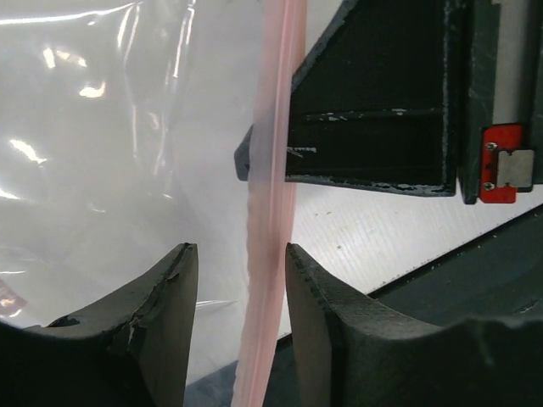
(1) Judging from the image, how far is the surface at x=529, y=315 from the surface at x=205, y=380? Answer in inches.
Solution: ~9.8 inches
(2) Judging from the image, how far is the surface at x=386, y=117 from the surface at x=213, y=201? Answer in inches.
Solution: ~6.3 inches
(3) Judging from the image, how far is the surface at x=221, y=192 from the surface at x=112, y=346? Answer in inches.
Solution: ~8.2 inches
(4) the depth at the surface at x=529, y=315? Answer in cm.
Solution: ~28.7 centimeters
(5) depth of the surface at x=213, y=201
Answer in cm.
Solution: ~25.9 centimeters
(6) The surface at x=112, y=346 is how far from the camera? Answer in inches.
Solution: ~2.1 inches
